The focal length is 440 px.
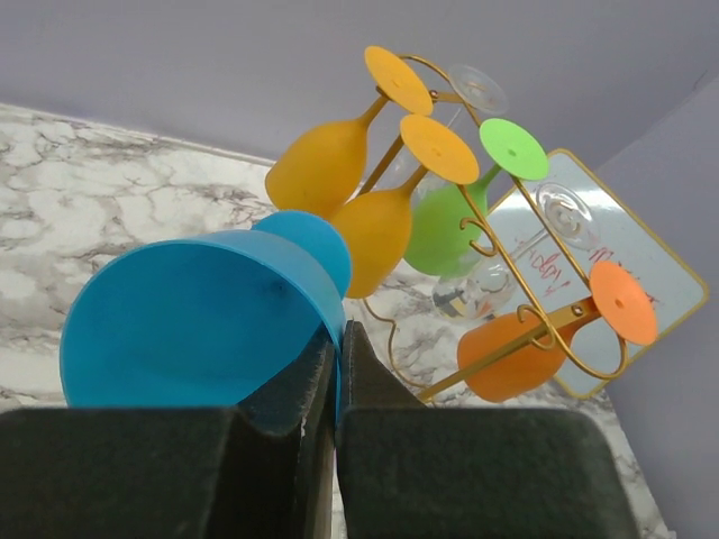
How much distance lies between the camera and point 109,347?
157 mm

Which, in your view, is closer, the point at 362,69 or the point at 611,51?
the point at 362,69

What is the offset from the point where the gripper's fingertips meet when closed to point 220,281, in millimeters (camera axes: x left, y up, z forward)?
(54, 16, 38)

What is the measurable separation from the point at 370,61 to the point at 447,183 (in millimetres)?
163

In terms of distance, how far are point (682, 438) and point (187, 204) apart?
0.906 m

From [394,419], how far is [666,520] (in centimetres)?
100.7

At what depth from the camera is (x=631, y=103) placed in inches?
31.16

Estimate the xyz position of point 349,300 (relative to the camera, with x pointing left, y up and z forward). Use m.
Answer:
(0.020, -0.038, 0.663)

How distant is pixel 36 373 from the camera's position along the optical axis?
1.410 ft

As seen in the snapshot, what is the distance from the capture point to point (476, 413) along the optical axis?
0.034 meters

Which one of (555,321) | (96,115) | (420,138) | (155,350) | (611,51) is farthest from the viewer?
(611,51)

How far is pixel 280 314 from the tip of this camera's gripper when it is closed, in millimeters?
58

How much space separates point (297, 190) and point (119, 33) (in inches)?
12.70

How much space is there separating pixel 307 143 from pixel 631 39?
577mm

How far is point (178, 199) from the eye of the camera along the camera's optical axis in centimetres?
61.3

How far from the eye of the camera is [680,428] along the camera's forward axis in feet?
2.518

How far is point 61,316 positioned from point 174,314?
382 millimetres

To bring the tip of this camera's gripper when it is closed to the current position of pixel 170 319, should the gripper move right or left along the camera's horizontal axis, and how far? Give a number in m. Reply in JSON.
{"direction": "left", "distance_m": 0.071}

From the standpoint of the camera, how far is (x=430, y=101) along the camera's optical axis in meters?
0.390

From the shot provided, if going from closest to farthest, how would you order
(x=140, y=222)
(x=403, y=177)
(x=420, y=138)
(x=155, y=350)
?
1. (x=155, y=350)
2. (x=420, y=138)
3. (x=403, y=177)
4. (x=140, y=222)

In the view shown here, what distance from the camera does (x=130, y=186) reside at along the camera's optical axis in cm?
58.8

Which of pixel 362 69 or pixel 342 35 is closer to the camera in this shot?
pixel 342 35

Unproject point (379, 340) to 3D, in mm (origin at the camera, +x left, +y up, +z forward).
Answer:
(-23, -97, 651)

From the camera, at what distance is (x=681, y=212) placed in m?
0.798

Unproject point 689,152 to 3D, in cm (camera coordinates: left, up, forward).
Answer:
(-59.6, 22.5, 79.6)

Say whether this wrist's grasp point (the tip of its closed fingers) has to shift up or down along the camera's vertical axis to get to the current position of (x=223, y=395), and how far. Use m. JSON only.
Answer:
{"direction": "down", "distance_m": 0.031}

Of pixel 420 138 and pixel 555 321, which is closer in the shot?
pixel 555 321
